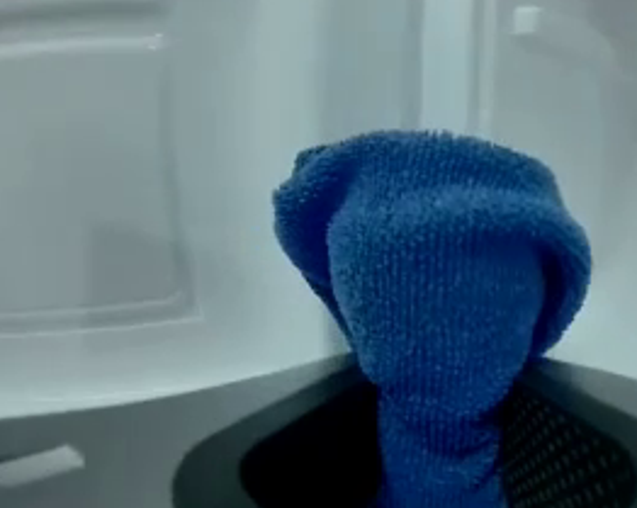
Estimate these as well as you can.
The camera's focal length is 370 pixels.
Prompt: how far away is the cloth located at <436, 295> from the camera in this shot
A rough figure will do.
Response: Approx. 8 cm

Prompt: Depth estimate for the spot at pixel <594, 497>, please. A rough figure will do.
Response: Approx. 6 cm

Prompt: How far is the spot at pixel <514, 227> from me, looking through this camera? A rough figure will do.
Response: Approx. 8 cm

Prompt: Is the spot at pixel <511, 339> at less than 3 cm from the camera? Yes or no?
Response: No

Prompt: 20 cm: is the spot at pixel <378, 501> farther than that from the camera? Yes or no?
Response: No

